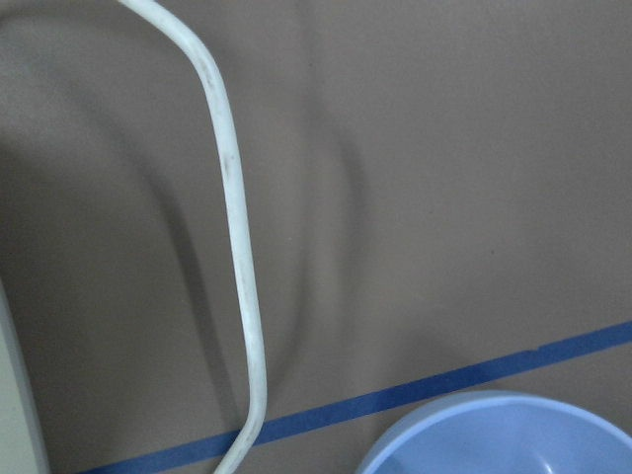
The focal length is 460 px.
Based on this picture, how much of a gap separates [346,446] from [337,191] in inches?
4.81

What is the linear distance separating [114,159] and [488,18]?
0.188 m

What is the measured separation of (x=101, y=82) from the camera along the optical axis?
21.5 cm

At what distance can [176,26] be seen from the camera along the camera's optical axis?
0.180m

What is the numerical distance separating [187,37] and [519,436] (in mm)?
222

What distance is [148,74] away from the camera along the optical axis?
215 mm

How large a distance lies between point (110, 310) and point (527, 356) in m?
0.200

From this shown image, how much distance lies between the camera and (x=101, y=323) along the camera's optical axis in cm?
21.8

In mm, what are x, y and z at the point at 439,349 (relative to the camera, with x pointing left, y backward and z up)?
(-59, -218, -52)

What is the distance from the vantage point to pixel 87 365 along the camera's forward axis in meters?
0.219

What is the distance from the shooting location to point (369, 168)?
216mm

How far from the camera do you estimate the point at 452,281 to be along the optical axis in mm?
217

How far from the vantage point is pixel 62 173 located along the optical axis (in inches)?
8.53

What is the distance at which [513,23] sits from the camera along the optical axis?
21.4cm

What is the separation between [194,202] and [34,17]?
0.116 m

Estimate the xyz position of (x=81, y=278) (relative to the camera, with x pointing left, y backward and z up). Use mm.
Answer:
(111, -218, -19)

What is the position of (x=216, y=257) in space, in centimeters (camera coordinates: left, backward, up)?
(4.7, -21.7, -0.9)
